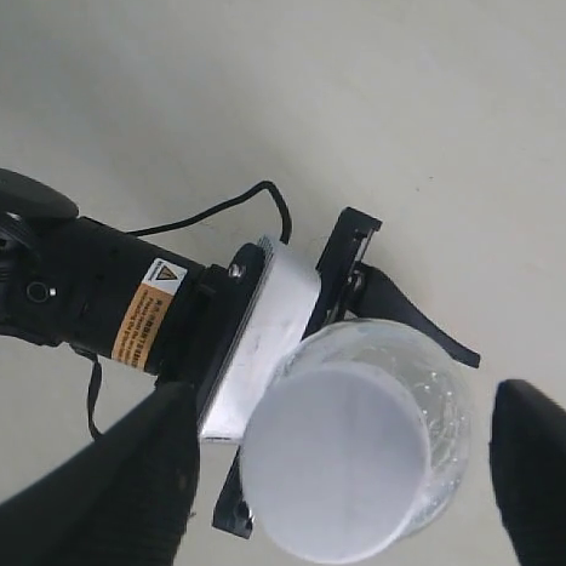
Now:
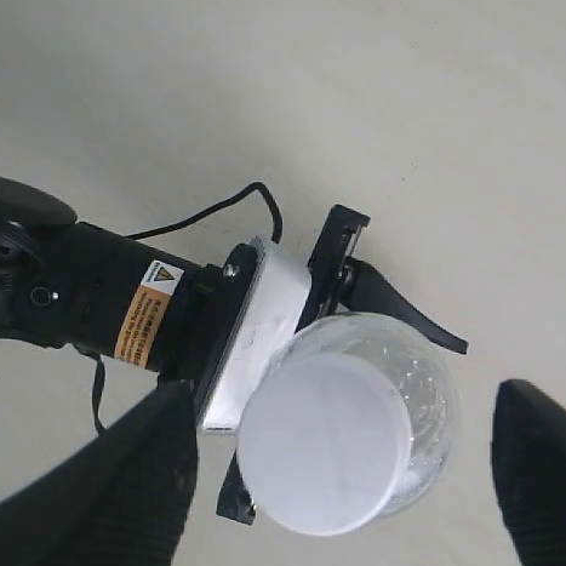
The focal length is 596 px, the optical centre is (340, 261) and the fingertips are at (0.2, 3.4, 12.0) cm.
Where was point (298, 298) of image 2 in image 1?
[306, 302]
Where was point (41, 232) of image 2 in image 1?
[40, 225]
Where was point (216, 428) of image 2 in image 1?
[215, 437]
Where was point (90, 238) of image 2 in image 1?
[91, 233]
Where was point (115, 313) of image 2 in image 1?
[114, 311]
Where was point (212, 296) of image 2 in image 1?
[216, 297]
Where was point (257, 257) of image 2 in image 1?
[264, 258]
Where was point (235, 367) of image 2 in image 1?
[238, 373]
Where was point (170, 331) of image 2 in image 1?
[170, 332]
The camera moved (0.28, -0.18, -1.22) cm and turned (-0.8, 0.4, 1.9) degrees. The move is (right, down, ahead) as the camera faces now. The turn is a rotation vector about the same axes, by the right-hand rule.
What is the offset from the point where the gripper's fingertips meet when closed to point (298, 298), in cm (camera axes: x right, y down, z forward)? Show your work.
Same point in image 1: (306, 302)
Lens distortion: small
With the camera's turn undone = (306, 302) rotated by (0.8, -0.4, -1.9) degrees = (303, 295)
Disparity in x = 303 - 298 = 5 px, too small to triangulate
Depth ≈ 22.5 cm
Right of the camera = (x - centre x) · depth / focal length = (298 - 340) · 22.5 / 596 = -1.6 cm
Down from the camera = (y - centre y) · depth / focal length = (298 - 261) · 22.5 / 596 = 1.4 cm
Offset = (right, down, depth) - fingertips = (-1.6, 1.4, 22.5) - (0.2, 3.4, 12.0) = (-1.8, -2.0, 10.5) cm
Would closing now pinch that exact spot? no
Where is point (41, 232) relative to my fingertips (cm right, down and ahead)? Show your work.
Same point in image 1: (40, 225)
Lens distortion: small
With the camera's turn undone = (40, 225) rotated by (0.8, -0.4, -1.9) degrees = (33, 227)
Disparity in x = 33 - 41 = -8 px, too small to triangulate
Depth ≈ 26.6 cm
Right of the camera = (x - centre x) · depth / focal length = (41 - 340) · 26.6 / 596 = -13.3 cm
Down from the camera = (y - centre y) · depth / focal length = (232 - 261) · 26.6 / 596 = -1.3 cm
Offset = (right, down, depth) - fingertips = (-13.3, -1.3, 26.6) - (0.2, 3.4, 12.0) = (-13.5, -4.7, 14.6) cm
Would closing now pinch that exact spot? no
